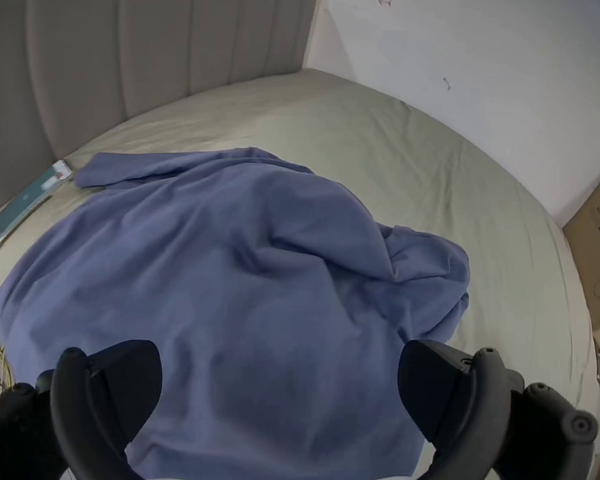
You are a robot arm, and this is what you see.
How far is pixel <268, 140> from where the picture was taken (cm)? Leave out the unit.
33.2

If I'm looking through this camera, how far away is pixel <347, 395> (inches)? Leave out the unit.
5.3

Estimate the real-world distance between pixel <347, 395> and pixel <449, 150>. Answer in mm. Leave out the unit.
670

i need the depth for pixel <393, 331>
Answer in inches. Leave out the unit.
6.6

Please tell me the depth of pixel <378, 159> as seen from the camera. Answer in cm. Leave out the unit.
37.0

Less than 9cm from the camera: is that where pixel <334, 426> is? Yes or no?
no

